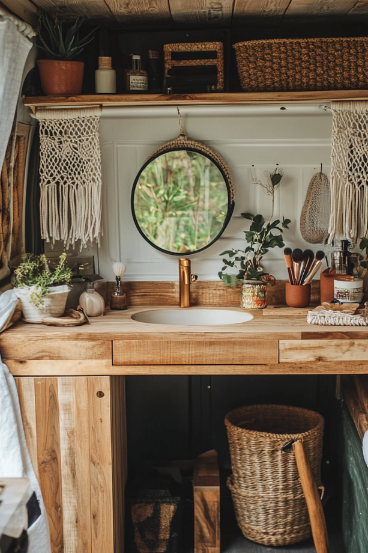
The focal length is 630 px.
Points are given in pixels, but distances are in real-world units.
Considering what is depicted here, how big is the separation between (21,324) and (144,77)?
115cm

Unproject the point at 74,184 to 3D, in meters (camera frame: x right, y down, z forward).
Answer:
(-0.48, -0.40, 2.81)

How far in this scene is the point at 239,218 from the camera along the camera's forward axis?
2.88 meters

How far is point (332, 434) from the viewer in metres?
2.98

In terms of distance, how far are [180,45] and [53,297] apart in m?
1.16

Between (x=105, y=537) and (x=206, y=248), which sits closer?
(x=105, y=537)

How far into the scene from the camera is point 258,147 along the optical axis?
112 inches

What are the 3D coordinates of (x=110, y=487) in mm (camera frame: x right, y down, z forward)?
(-271, 782, 2354)

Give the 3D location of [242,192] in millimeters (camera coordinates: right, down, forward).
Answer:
(267, -379, 2870)

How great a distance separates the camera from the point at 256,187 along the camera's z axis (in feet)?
9.40

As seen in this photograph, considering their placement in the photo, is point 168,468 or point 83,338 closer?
point 83,338

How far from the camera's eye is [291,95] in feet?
8.54

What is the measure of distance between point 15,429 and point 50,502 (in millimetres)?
330

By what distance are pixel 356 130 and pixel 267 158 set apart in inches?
16.1

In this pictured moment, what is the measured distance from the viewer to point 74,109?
2735mm

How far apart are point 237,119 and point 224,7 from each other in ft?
1.59

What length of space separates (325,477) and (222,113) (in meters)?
1.80

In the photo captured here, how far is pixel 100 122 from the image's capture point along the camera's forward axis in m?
2.87

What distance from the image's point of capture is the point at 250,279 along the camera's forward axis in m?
2.76

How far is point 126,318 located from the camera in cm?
264
